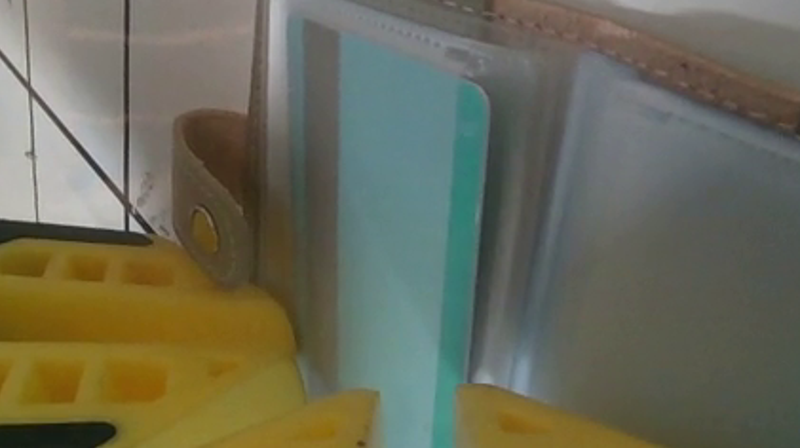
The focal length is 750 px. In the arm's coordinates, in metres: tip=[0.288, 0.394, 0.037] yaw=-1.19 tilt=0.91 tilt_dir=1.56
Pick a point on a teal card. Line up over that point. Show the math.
Teal card: at (394, 236)
Where the gripper would land: (514, 382)
Gap right in the image ≈ -0.021 m
Gap up in the image ≈ 0.018 m
Image right, in the arm's axes = (cos(yaw), sin(yaw)) = (cos(-1.19), sin(-1.19)) = (0.372, -0.928)
Image up, in the arm's axes = (-sin(yaw), cos(yaw)) = (0.928, 0.372)
Move = gap right × image right + gap up × image up = -0.021 × (0.372, -0.928) + 0.018 × (0.928, 0.372) = (0.009, 0.026) m
New position = tip + move = (0.288, 0.394) + (0.009, 0.026) = (0.297, 0.420) m
Length of the move = √(0.009² + 0.026²) = 0.028 m
Lined up already (within 0.02 m)? 0.028 ≥ 0.02, so no
